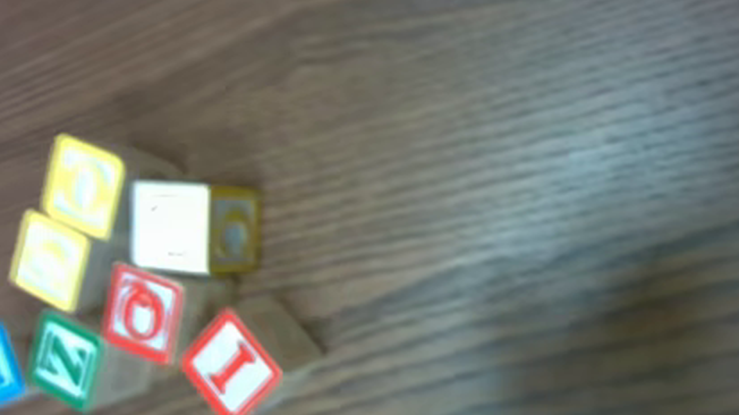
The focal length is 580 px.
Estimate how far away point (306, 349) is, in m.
0.208
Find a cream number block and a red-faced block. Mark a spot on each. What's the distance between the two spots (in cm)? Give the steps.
Cream number block: at (194, 219), depth: about 19.1 cm
Red-faced block: at (253, 355), depth: about 19.0 cm
Offset across the image: about 4.9 cm
Depth offset = 19.1 - 19.0 = 0.1 cm
Distance = sqrt(offset across the image^2 + depth offset^2) = sqrt(4.9^2 + 0.1^2) = 4.9 cm
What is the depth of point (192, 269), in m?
0.194
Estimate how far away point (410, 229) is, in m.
0.202
